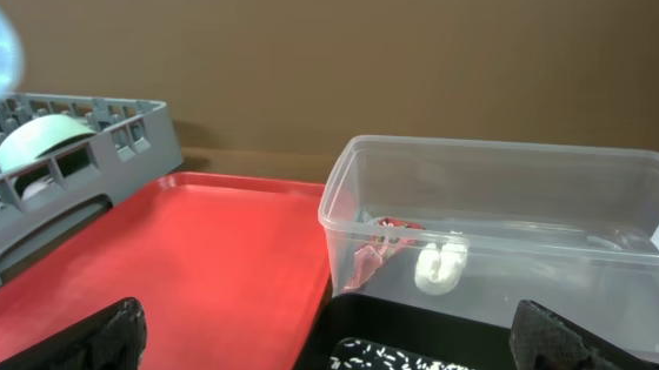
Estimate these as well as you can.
Which of the spot at <511, 169> and the spot at <548, 75> is the camera farther from?
1: the spot at <548, 75>
2: the spot at <511, 169>
Answer: 1
The spot at <517, 165> from the spot at <511, 169>, distance (cm)?
Answer: 0.8 centimetres.
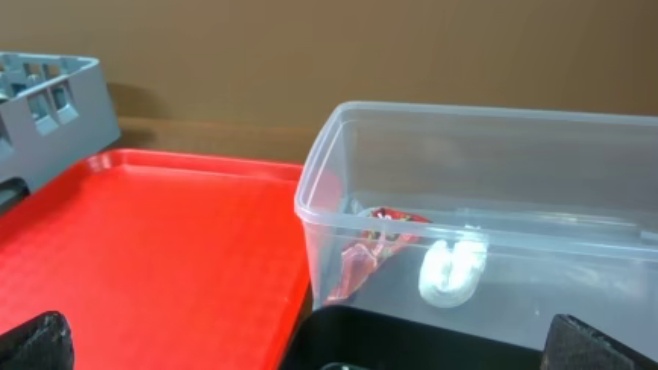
Which of the spot at <337, 354> and the spot at <170, 208> is the camera farther from?
1: the spot at <337, 354>
2: the spot at <170, 208>
Answer: 2
The spot at <475, 156> from the spot at <308, 320>, distance?
1: 45.9 centimetres
2: 21.9 centimetres
3: 96.1 centimetres
Answer: 2
